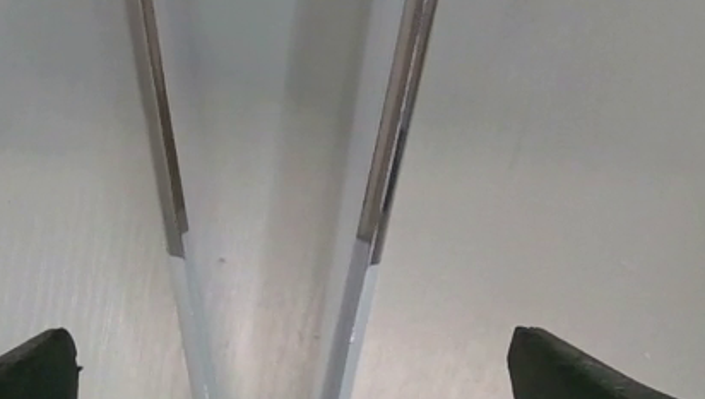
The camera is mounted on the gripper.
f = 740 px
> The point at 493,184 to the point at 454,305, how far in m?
0.037 m
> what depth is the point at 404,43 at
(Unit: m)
0.196 m
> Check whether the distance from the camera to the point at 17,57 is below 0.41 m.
Yes
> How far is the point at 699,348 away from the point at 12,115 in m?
0.211 m
